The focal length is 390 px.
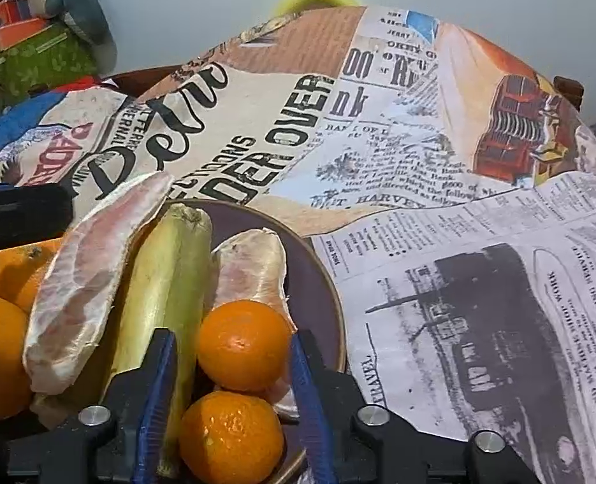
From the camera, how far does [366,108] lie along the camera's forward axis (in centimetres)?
39.6

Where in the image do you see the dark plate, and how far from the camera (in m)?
[315, 283], 0.185 m

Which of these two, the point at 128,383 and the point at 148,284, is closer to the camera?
the point at 128,383

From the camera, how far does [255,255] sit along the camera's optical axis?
0.192 m

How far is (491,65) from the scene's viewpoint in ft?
1.431

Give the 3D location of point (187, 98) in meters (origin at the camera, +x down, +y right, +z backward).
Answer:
(-0.162, -0.119, -0.410)

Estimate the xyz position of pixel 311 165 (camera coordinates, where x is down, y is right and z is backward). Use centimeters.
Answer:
(-6.2, 1.2, -31.6)

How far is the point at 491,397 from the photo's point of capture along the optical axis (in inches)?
5.97

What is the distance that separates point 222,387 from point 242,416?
17mm

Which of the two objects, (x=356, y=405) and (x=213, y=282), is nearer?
(x=356, y=405)

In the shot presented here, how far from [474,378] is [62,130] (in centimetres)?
93.2

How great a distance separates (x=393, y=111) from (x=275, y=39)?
0.210 m

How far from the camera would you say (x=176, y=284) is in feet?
0.492

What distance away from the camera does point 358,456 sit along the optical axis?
0.071m

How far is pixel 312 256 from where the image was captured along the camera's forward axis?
196 millimetres

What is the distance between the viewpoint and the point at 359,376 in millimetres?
164

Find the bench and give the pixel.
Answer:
(496, 270)

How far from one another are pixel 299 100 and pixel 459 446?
388 mm

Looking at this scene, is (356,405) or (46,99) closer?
(356,405)
